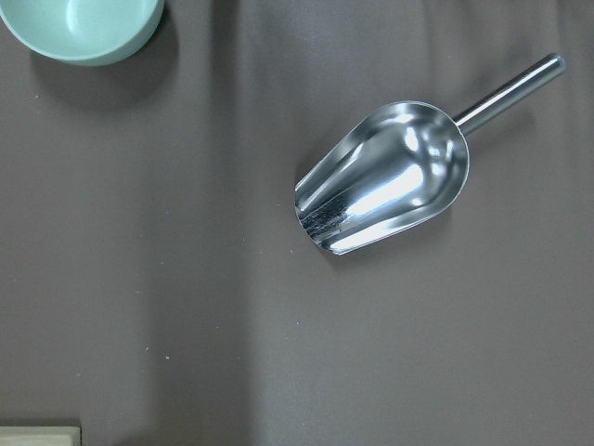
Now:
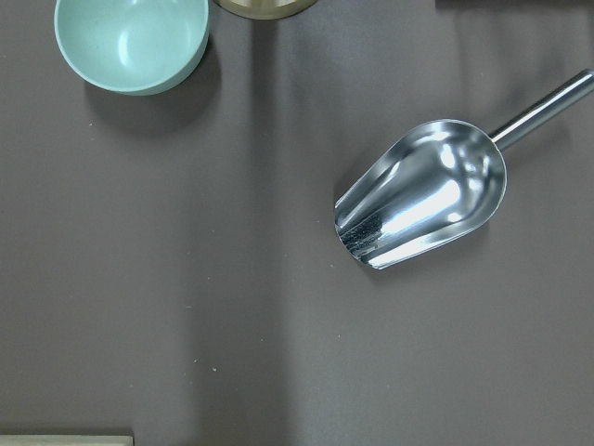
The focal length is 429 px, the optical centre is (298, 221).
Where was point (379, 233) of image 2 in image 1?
[340, 218]
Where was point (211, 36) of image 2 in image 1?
[167, 4]
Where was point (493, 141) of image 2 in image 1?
[457, 125]
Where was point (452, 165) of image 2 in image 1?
[416, 149]
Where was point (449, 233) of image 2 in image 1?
[411, 218]
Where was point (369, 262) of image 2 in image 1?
[330, 247]
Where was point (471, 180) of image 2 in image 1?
[434, 165]
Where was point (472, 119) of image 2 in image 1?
[438, 102]
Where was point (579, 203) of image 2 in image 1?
[541, 191]
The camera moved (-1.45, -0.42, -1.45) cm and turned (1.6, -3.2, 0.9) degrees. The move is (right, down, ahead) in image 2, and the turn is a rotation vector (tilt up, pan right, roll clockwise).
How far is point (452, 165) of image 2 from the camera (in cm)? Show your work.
Match in image 1: (416, 149)
Lens distortion: small
Without the rotation = (416, 149) rotated by (-1.6, 3.2, -0.9) degrees = (441, 158)
Disparity in x = 441 - 452 = -11 px
Pixels from centre = 441 - 298 = 143 px
Depth = (focal length × move right - pixels from centre × move ahead) / disparity = (429 × (-1.45) - 143 × (-1.45)) / (-11) = (-622.05 - (-207.35)) / (-11) = -414.7 / (-11) = 37.7 cm
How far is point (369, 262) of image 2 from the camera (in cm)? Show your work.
Match in image 1: (330, 247)
Lens distortion: small
Without the rotation = (330, 247) rotated by (-1.6, 3.2, -0.9) degrees = (355, 259)
Disparity in x = 355 - 369 = -14 px
Pixels from centre = 355 - 298 = 57 px
Depth = (focal length × move right - pixels from centre × move ahead) / disparity = (429 × (-1.45) - 57 × (-1.45)) / (-14) = (-622.05 - (-82.65)) / (-14) = -539.4 / (-14) = 38.5 cm
